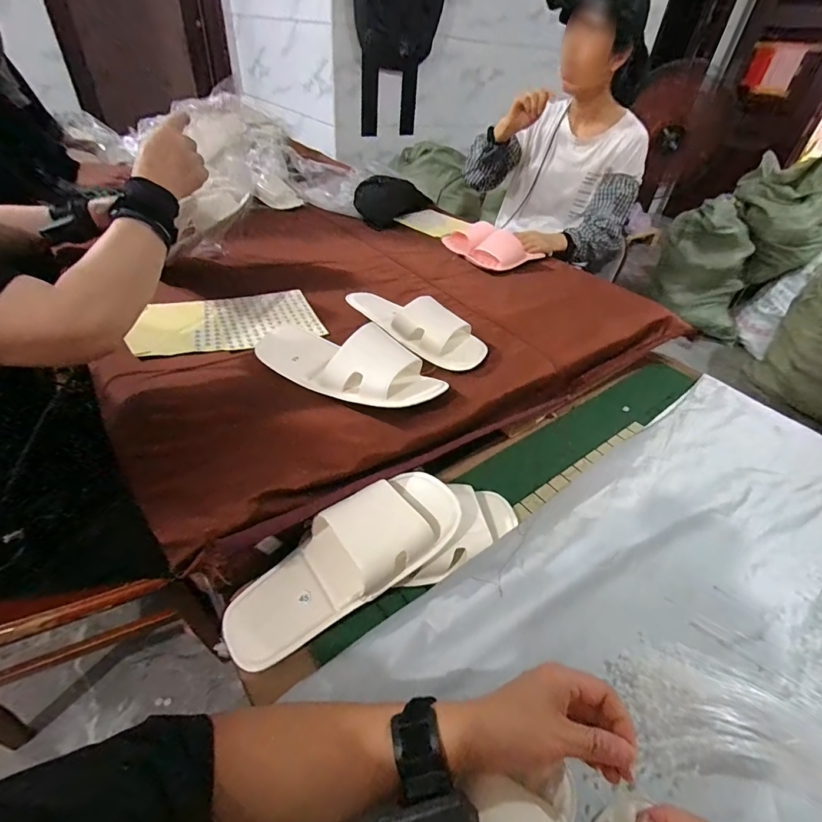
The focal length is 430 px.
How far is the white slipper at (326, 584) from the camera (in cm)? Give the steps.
Edge pixels: (223, 639), (449, 488)
Real span across the view: about 29.1 cm
Span in the image = sqrt((449 - 223)^2 + (639 - 488)^2) = 272 px
Distance from the camera = focal length * real span / span in the image = 430 * 29.1 / 272 = 46.0 cm
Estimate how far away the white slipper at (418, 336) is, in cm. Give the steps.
Edge pixels: (359, 292), (470, 370)
Real span across the view: about 22.2 cm
Span in the image = sqrt((470 - 359)^2 + (370 - 292)^2) = 136 px
Distance from the camera = focal length * real span / span in the image = 430 * 22.2 / 136 = 70.2 cm
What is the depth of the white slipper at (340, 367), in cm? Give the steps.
Edge pixels: (254, 348), (449, 386)
Real span across the view: about 27.5 cm
Span in the image = sqrt((449 - 254)^2 + (386 - 348)^2) = 199 px
Distance from the camera = focal length * real span / span in the image = 430 * 27.5 / 199 = 59.4 cm
